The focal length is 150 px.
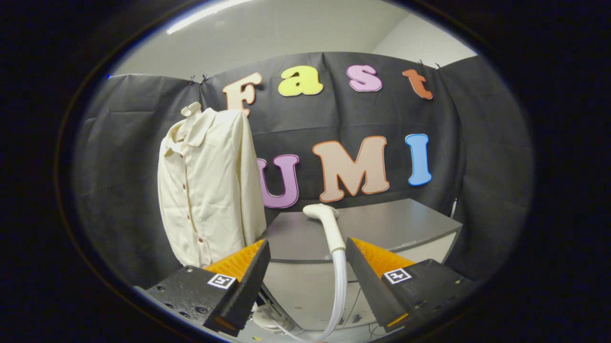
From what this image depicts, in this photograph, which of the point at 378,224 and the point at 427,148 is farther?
the point at 427,148

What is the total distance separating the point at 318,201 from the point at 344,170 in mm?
211

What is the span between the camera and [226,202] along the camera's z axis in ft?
1.064

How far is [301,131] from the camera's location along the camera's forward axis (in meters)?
0.705

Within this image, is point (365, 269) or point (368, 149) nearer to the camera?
point (365, 269)

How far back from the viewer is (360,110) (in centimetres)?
65.5

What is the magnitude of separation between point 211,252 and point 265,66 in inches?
42.76

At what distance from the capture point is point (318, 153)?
708mm

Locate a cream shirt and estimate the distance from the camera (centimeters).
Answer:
[208, 186], 32.8 centimeters

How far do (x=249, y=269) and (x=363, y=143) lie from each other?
0.705 m

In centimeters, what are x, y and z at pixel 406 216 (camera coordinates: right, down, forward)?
(31.2, 15.1, 40.6)

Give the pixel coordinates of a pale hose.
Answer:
(339, 291)

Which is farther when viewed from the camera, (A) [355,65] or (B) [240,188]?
(A) [355,65]

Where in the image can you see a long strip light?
(205, 14)

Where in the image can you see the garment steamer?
[329, 228]

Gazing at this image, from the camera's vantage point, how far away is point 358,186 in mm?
705

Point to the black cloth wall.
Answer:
(124, 181)

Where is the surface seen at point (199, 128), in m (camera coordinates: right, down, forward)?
(-0.316, -0.153, 0.335)

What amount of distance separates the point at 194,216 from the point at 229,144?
0.256m

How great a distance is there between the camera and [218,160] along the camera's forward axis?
32.9 cm

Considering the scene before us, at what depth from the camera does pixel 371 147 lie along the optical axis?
0.672m

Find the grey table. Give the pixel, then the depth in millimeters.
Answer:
[401, 224], 358 millimeters

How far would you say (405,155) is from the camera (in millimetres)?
650
